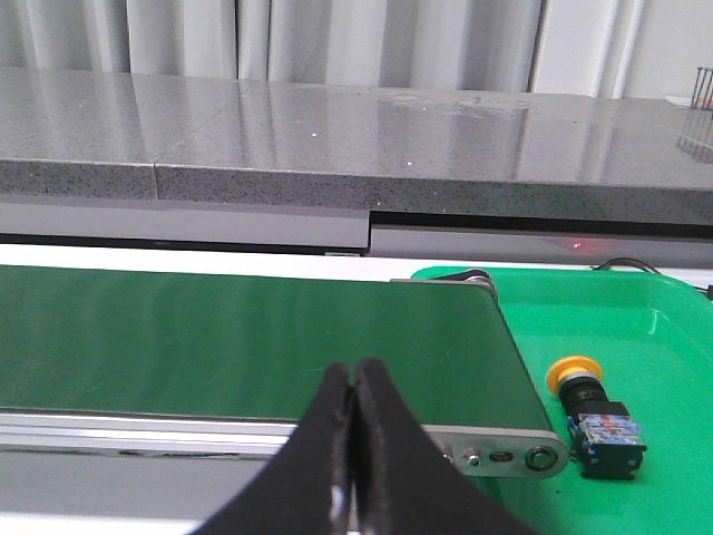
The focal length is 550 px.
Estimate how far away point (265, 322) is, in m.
0.349
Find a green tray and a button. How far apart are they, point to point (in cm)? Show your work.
Green tray: pixel (624, 323), depth ≈ 49.9 cm
Button: pixel (593, 405), depth ≈ 34.6 cm
Gap across the image ≈ 10.0 cm
Depth gap = 49.9 - 34.6 = 15.3 cm
Straight-line distance = √(gap across the image² + depth gap²) = √(10.0² + 15.3²) = 18.3 cm
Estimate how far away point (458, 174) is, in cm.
58.3
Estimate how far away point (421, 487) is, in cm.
6.9
